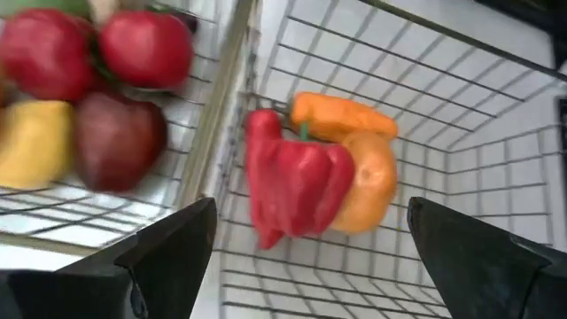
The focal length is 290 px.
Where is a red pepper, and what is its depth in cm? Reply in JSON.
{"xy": [288, 181], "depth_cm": 20.6}
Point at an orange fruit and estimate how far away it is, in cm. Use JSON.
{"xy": [368, 185], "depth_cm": 23.1}
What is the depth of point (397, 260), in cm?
29.1
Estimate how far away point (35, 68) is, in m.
0.193
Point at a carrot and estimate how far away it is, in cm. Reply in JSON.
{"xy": [345, 115], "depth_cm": 27.0}
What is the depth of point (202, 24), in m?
0.300
